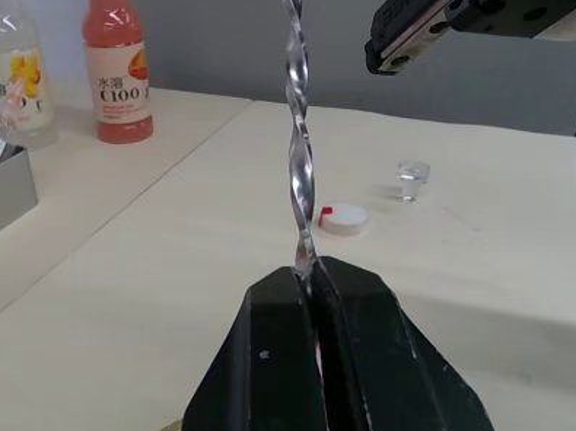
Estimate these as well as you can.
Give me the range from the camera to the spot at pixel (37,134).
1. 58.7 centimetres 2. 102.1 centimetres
1. 58.7 centimetres

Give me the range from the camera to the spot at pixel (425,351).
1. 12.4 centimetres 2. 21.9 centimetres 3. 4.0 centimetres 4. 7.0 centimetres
4. 7.0 centimetres

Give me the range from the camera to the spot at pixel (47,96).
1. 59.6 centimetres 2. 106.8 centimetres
1. 59.6 centimetres

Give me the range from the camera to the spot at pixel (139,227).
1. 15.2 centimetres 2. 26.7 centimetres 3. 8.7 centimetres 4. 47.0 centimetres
4. 47.0 centimetres

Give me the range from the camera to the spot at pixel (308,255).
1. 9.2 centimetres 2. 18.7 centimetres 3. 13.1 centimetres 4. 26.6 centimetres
1. 9.2 centimetres

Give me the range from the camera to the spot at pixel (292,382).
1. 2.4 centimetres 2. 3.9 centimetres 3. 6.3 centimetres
3. 6.3 centimetres

